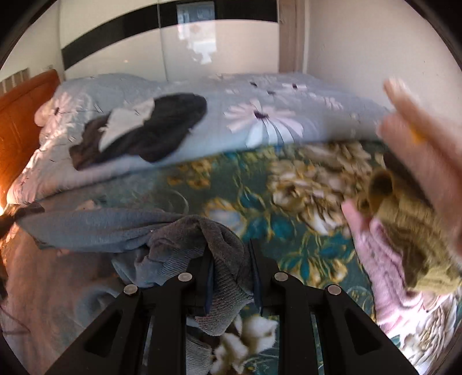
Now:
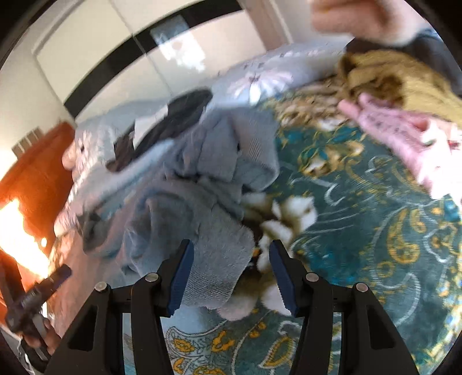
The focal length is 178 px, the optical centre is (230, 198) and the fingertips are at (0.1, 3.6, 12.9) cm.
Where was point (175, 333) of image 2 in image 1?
out of view
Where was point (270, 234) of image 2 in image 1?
[226, 347]
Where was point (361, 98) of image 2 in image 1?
[373, 223]
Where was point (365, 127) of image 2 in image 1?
[359, 247]
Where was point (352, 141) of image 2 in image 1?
[339, 260]
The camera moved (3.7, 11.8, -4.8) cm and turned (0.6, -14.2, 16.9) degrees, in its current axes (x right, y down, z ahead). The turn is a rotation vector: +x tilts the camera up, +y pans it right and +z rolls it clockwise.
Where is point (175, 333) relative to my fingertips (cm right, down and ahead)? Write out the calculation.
Match in image 1: out of view, so can't triangulate
Estimated depth ≈ 15.0 cm
Right of the camera ≈ -6.1 cm
Down from the camera ≈ 15.2 cm
Offset = (right, down, depth) - fingertips = (-6.1, 15.2, 15.0) - (0.1, 3.6, 12.9) = (-6.2, 11.6, 2.1) cm
Is that point where the fingertips would close? no
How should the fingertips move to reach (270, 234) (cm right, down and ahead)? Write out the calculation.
Match in image 1: (226, 347)
Lens distortion: too large to triangulate
Estimated depth ≈ 18.5 cm
Right of the camera ≈ 4.3 cm
Down from the camera ≈ 3.9 cm
Offset = (right, down, depth) - fingertips = (4.3, 3.9, 18.5) - (0.1, 3.6, 12.9) = (4.2, 0.3, 5.6) cm
Is that point where the fingertips would close? no
